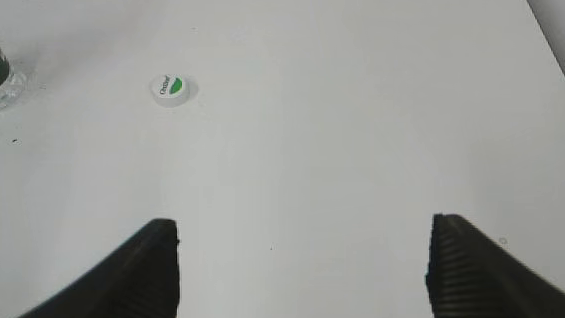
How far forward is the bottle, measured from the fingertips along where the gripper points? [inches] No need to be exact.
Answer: 12 in
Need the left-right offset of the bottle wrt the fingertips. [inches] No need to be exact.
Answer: Left: 10 in
